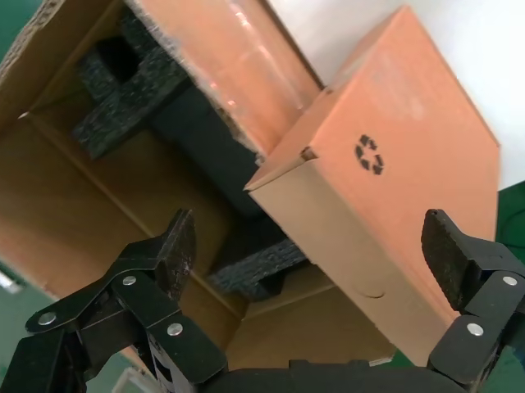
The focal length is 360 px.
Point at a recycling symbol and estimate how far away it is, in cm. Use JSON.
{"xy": [368, 155], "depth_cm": 19.7}
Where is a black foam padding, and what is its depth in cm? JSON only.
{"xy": [137, 91], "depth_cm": 36.4}
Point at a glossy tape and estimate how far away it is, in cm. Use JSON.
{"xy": [236, 57], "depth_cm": 23.8}
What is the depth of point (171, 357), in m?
0.078
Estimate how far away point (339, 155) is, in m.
0.178
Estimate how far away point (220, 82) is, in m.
0.209
